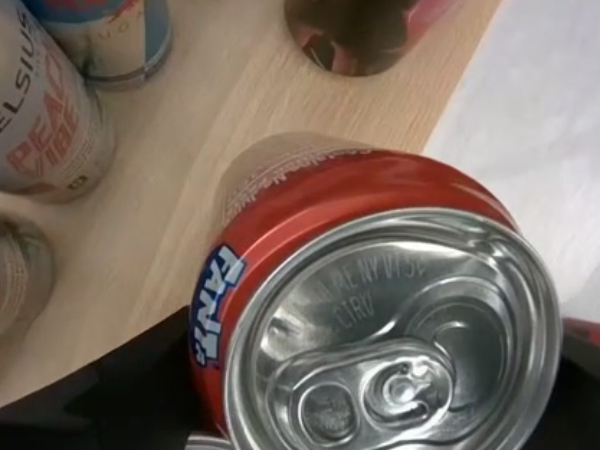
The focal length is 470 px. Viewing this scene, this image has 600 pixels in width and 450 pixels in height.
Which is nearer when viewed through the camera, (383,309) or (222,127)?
(383,309)

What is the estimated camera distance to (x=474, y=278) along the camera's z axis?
0.073 meters

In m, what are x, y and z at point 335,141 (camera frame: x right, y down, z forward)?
(0.016, -0.038, 0.217)

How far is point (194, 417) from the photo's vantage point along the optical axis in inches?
3.57

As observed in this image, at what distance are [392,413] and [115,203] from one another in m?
0.170

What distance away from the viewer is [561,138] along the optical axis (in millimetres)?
412

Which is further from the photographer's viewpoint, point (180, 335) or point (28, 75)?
point (28, 75)

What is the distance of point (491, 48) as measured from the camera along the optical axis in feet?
1.326

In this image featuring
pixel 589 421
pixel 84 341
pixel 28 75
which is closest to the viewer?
pixel 589 421

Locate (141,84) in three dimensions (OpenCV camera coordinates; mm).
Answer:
(-70, -63, 208)

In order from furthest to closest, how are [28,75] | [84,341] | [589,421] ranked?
[84,341]
[28,75]
[589,421]

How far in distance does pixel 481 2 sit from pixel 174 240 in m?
0.194

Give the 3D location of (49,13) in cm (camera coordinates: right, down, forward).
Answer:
(-7.3, -6.1, 13.5)

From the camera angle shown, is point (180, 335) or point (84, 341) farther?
point (84, 341)

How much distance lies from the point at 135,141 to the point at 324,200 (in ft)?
0.528

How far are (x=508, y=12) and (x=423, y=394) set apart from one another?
426 mm

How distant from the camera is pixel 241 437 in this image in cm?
7.0

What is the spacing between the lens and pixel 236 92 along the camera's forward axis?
0.218 metres

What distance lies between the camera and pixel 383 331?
0.237 feet

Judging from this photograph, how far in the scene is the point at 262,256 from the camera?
70mm

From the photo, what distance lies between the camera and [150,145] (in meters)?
0.210

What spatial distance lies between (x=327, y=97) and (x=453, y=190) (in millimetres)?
162

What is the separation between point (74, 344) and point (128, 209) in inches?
2.54
